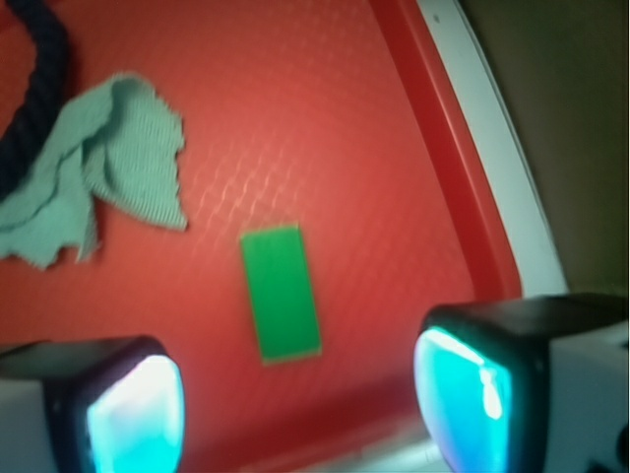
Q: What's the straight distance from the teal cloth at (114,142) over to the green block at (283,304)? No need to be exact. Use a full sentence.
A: As the crow flies, the teal cloth at (114,142) to the green block at (283,304) is 12 centimetres.
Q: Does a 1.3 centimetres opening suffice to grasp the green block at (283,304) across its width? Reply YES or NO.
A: NO
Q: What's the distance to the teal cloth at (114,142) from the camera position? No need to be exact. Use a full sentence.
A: Measured from the camera, the teal cloth at (114,142) is 16 centimetres away.
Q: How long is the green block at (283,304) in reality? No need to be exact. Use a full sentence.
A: End to end, the green block at (283,304) spans about 6 centimetres.
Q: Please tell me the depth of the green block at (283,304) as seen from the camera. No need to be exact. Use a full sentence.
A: The depth of the green block at (283,304) is 16 centimetres.
